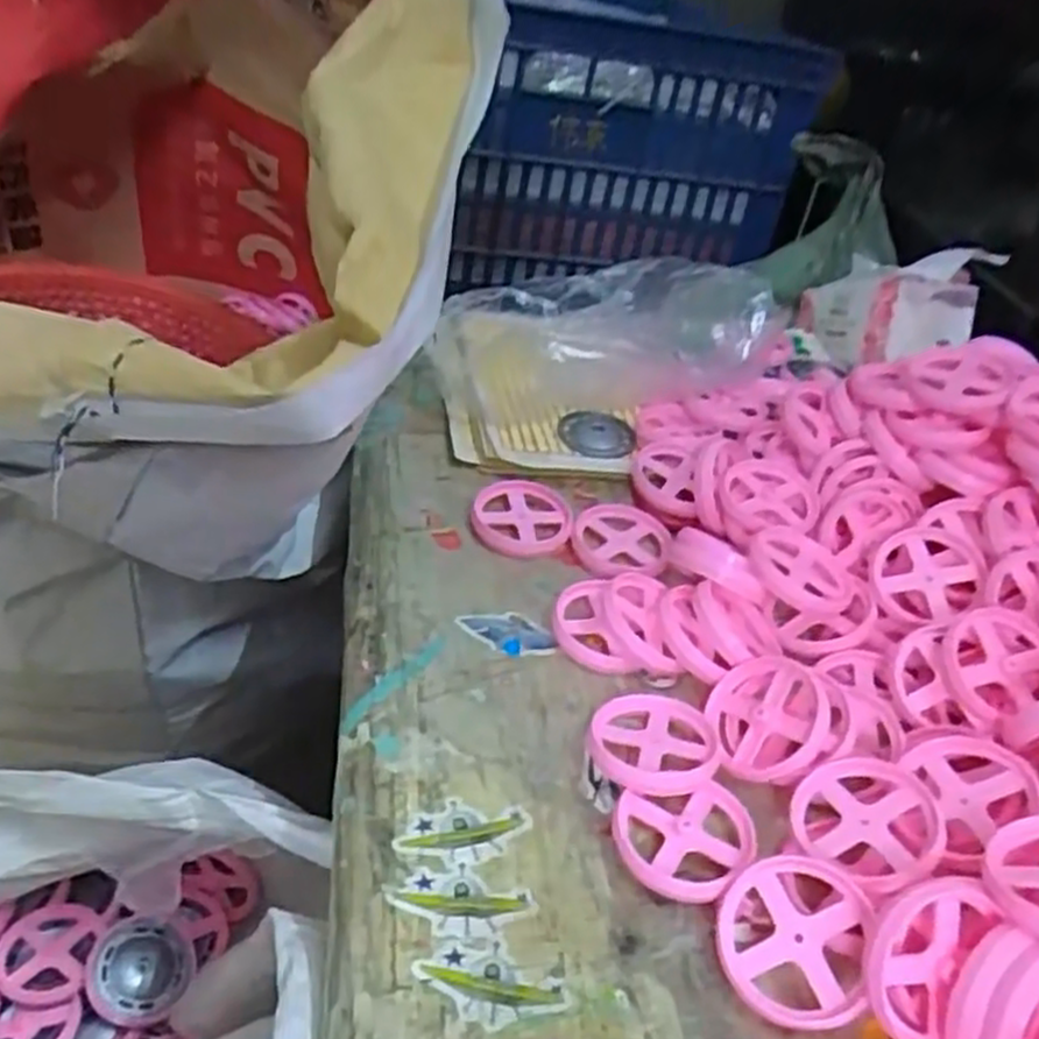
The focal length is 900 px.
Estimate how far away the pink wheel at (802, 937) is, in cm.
37.1
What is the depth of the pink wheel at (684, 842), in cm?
40.6
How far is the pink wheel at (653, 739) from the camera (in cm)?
44.5
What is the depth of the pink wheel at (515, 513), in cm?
58.4
